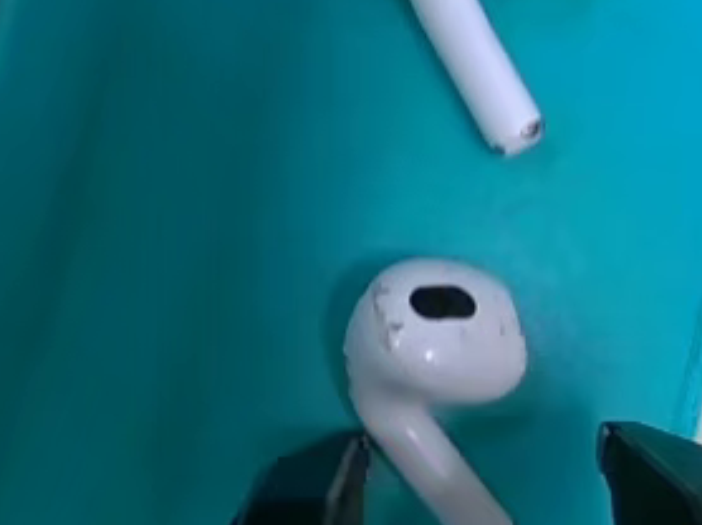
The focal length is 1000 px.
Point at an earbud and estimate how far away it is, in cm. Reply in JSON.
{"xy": [435, 336], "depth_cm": 10.1}
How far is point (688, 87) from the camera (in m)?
0.119
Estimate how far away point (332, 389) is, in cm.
11.1
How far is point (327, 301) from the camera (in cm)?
11.1
